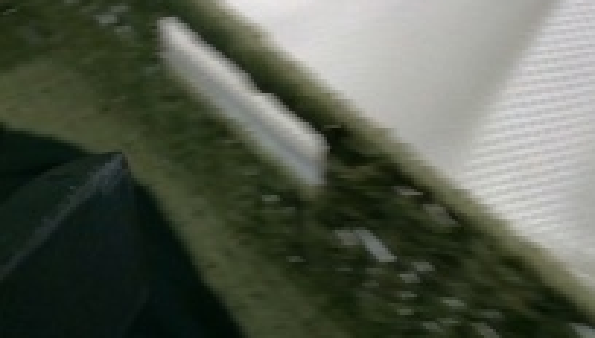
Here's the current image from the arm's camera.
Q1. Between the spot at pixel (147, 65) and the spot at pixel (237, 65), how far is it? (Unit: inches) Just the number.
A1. 3.2

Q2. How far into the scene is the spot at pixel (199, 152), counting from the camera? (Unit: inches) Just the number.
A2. 10.5

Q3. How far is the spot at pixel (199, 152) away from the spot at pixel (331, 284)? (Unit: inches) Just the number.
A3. 3.0

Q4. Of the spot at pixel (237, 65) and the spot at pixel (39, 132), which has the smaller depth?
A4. spot at pixel (237, 65)

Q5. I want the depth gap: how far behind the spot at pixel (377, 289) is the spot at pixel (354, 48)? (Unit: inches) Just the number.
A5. 5.7

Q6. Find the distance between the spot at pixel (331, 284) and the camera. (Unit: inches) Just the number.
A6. 9.4

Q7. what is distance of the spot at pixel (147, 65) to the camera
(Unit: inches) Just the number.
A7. 10.2

